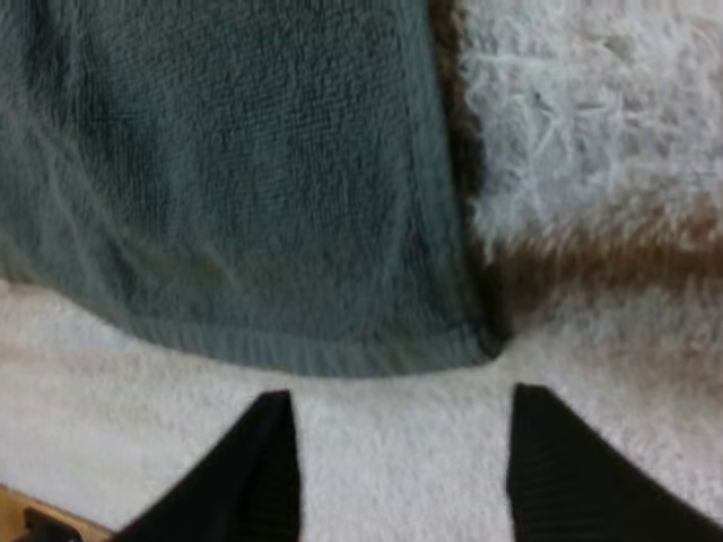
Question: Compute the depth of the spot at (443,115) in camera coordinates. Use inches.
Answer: I'd estimate 5.9 inches.

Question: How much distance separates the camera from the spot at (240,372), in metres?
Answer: Close to 0.237 metres.

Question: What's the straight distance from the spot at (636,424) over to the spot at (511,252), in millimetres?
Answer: They're about 45 millimetres apart.

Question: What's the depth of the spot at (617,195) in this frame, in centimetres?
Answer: Depth: 13.4 centimetres.

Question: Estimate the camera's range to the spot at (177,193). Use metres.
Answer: Somewhere near 0.211 metres.

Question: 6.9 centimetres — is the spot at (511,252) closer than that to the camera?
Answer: no

